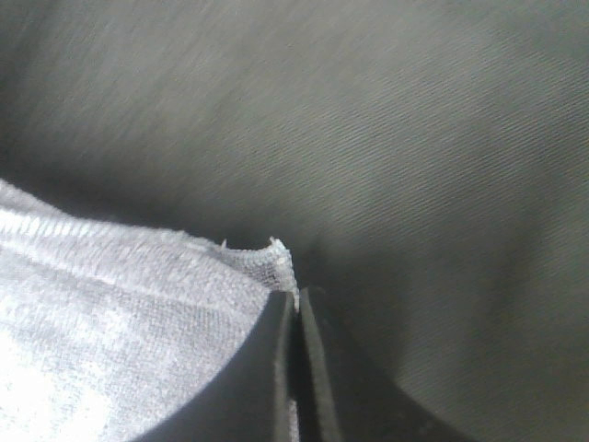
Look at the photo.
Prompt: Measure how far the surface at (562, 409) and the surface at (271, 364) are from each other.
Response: 7.1 inches

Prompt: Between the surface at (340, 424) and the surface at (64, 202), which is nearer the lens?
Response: The surface at (340, 424)

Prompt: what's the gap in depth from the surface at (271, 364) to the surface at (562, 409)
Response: 4.7 inches

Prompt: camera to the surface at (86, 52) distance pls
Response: 8.3 inches

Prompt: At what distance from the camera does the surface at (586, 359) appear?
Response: 8.0 inches

